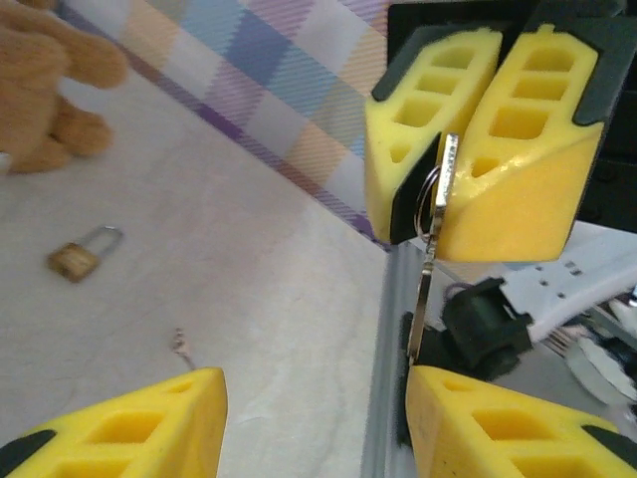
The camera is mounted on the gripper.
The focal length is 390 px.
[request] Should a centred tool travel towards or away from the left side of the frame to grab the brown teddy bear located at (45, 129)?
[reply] towards
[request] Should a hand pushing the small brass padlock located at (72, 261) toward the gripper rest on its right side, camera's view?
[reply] no
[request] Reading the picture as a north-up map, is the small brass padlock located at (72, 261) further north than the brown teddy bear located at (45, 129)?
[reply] no
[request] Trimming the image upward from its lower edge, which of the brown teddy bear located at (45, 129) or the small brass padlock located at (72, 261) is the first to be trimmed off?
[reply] the small brass padlock
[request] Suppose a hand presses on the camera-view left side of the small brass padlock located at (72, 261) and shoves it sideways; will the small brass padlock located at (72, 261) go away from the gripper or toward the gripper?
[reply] toward the gripper
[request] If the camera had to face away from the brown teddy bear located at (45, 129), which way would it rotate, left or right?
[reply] right
